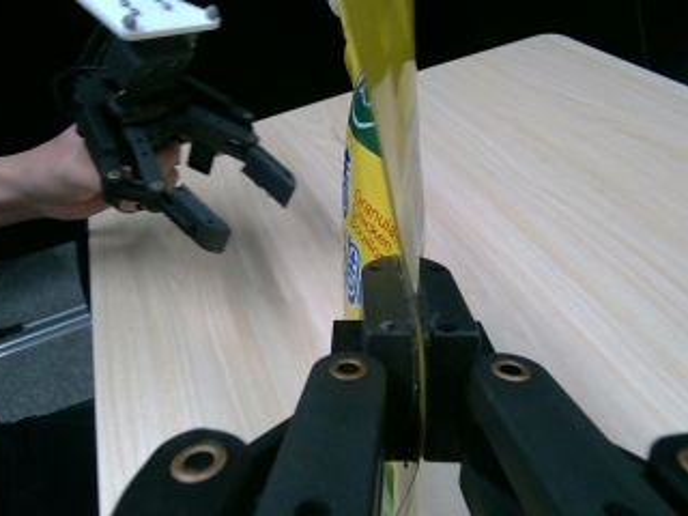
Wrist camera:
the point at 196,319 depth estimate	13 in
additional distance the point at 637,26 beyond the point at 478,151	32 in
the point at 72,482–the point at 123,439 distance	5 in
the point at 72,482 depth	14 in
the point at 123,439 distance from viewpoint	11 in
